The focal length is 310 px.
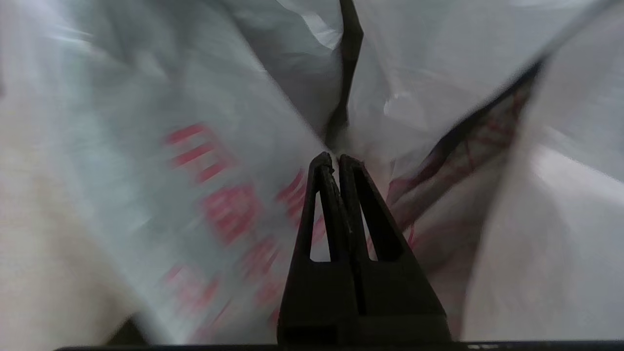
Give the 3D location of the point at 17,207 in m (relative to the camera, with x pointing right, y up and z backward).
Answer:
(-0.471, -0.049, -0.497)

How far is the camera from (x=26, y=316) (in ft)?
2.01

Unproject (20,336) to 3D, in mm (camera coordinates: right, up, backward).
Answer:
(-602, -330, -644)

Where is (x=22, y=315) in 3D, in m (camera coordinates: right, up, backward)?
(-0.571, -0.272, -0.613)

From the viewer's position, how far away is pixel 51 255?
1.742 ft

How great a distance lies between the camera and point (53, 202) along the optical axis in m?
0.48

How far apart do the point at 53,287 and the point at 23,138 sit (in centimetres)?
29.3

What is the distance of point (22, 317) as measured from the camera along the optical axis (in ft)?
2.02

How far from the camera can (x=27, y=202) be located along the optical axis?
1.606ft

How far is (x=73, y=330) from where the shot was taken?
603 mm

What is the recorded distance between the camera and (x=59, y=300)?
57.5 cm

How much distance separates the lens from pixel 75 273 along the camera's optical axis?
538 mm

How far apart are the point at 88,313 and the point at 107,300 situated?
0.218 ft

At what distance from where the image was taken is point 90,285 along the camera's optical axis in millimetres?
543
